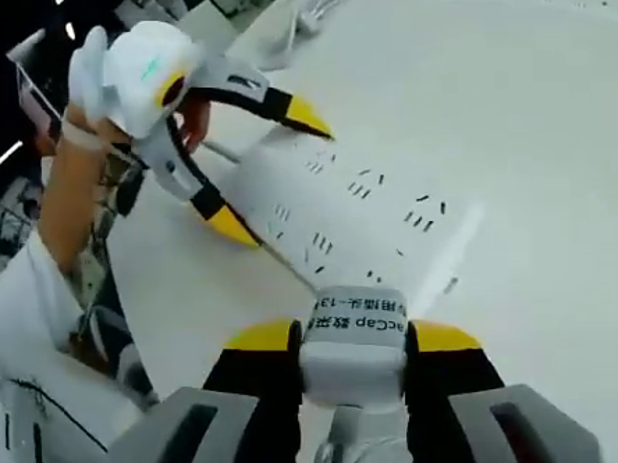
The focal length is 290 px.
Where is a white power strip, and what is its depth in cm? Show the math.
Position in the image: (351, 220)
Endpoints: (317, 288), (370, 160)
Span in the image = √((370 − 317)² + (288 − 160)²) = 139 px
Physical span ≈ 8.8 cm
Depth = focal length × physical span ÷ span in the image = 290 × 8.8 ÷ 139 = 18.4 cm
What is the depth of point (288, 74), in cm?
34.8
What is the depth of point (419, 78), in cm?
24.0
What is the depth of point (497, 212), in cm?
16.1
